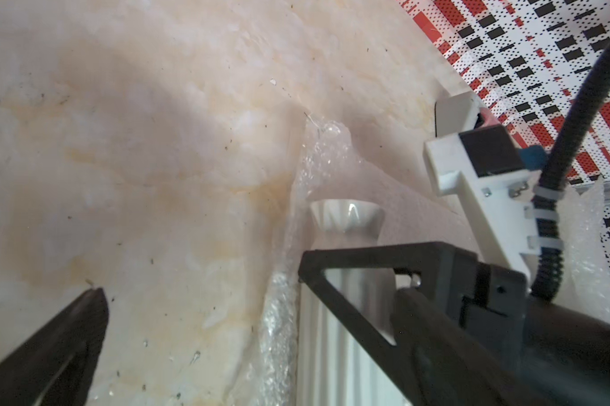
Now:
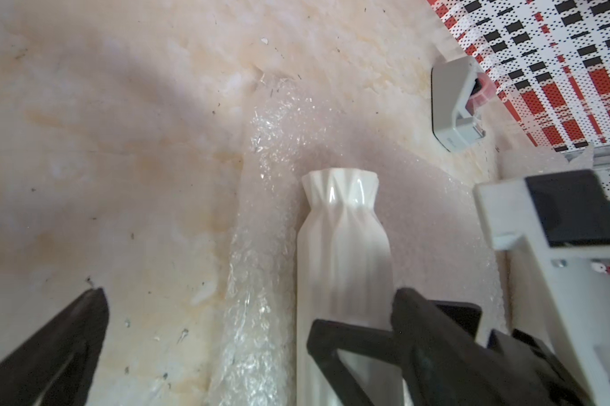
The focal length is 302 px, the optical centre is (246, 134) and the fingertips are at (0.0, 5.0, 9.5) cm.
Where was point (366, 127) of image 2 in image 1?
[371, 160]
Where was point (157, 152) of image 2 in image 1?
[175, 185]
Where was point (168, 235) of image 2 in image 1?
[183, 261]
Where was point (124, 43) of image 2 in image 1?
[149, 88]
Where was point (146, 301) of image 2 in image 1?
[163, 322]
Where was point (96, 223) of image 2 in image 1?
[121, 248]
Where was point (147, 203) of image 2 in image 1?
[165, 230]
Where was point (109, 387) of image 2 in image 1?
[128, 402]
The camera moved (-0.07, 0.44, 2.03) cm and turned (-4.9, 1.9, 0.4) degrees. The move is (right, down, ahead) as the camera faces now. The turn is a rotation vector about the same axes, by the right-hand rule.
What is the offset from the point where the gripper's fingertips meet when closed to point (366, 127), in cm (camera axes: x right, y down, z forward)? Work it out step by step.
In image 1: (371, 160)
Lens distortion: small
With the camera's turn undone = (371, 160) rotated by (4.9, -1.9, -0.4) degrees = (359, 133)
Disparity in x = 359 - 366 = -7 px, too small to triangulate
Estimated depth ~ 30.3 cm
Right of the camera = (x - centre x) * depth / focal length = (366 - 246) * 30.3 / 302 = 12.0 cm
Down from the camera = (y - centre y) * depth / focal length = (127 - 134) * 30.3 / 302 = -0.7 cm
From the fingertips = (right, down, depth) - fingertips = (12.0, -0.7, 30.3) - (0.0, 5.0, 9.5) = (12.0, -5.7, 20.8) cm
Between the fingers? no
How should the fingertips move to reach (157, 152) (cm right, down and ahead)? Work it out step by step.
In image 1: (175, 185)
Lens distortion: small
With the camera's turn undone = (175, 185) rotated by (4.9, -1.9, -0.4) degrees = (165, 160)
Disparity in x = 165 - 157 = 8 px, too small to triangulate
Estimated depth ~ 17.5 cm
Right of the camera = (x - centre x) * depth / focal length = (157 - 246) * 17.5 / 302 = -5.2 cm
Down from the camera = (y - centre y) * depth / focal length = (152 - 134) * 17.5 / 302 = 1.0 cm
From the fingertips = (right, down, depth) - fingertips = (-5.2, 1.0, 17.5) - (0.0, 5.0, 9.5) = (-5.2, -4.0, 8.0) cm
Between the fingers? no
